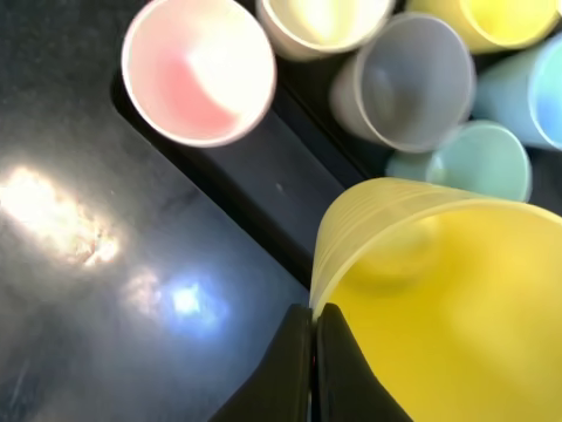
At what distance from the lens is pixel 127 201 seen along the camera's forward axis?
280 millimetres

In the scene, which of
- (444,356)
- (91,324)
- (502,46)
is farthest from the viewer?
(91,324)

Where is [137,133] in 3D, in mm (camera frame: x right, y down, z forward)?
(-103, -56, 275)

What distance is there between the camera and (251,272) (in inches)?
12.02

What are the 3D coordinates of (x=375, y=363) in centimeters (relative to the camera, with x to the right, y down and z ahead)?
(3.3, 5.3, 13.0)

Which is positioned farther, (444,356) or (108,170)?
(108,170)

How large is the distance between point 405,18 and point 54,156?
24.4 cm

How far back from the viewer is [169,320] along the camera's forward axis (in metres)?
0.297

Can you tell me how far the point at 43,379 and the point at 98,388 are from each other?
0.127 feet

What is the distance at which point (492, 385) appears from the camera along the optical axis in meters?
0.114

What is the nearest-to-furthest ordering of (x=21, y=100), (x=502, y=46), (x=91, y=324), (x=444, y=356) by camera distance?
(x=444, y=356), (x=502, y=46), (x=21, y=100), (x=91, y=324)

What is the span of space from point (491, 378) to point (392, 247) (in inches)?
2.31

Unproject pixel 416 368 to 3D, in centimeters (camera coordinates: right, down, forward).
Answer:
(4.6, 5.3, 12.7)

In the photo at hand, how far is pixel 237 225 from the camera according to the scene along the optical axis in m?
0.298

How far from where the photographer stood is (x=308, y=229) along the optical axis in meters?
0.307

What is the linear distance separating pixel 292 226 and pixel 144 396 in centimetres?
17.7

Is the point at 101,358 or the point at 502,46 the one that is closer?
the point at 502,46

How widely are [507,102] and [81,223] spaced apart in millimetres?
310

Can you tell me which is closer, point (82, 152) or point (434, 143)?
point (434, 143)

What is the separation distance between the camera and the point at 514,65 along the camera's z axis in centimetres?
25.5

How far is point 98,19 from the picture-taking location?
0.854 feet

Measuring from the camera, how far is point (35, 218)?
0.883 ft

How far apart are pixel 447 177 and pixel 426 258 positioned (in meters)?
0.112
